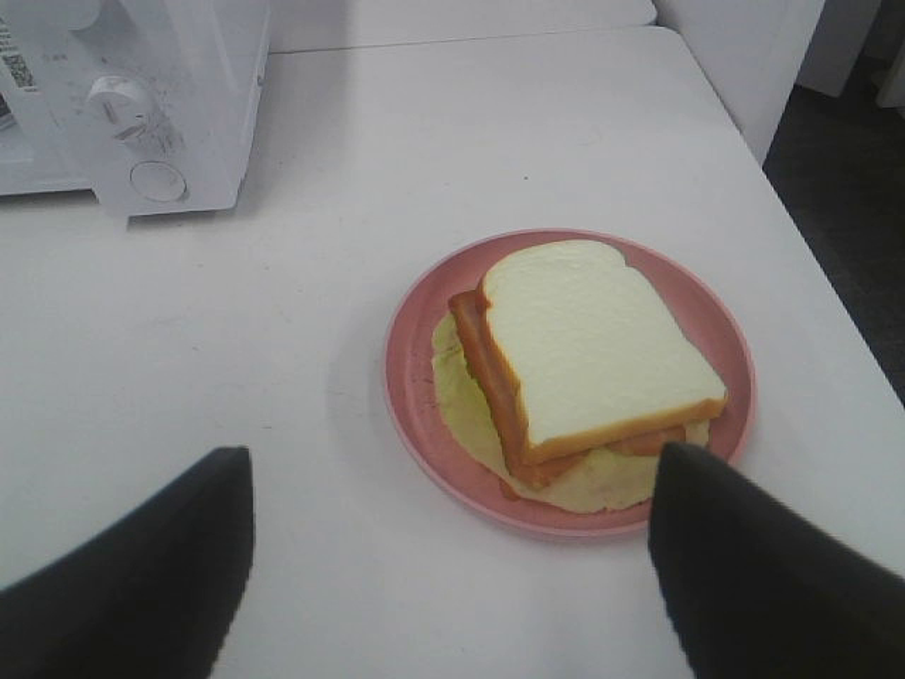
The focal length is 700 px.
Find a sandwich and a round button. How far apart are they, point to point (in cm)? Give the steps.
Sandwich: at (588, 375), depth ≈ 36.7 cm
Round button: at (159, 180), depth ≈ 49.0 cm
Offset in the image plane ≈ 30.0 cm
Depth offset = 49.0 − 36.7 = 12.3 cm
Distance = √(offset in the image plane² + depth offset²) = √(30.0² + 12.3²) = 32.4 cm
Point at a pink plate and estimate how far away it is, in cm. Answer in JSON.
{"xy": [704, 321], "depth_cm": 42.3}
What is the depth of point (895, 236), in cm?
143.3
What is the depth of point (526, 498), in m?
0.363
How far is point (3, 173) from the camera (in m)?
0.491
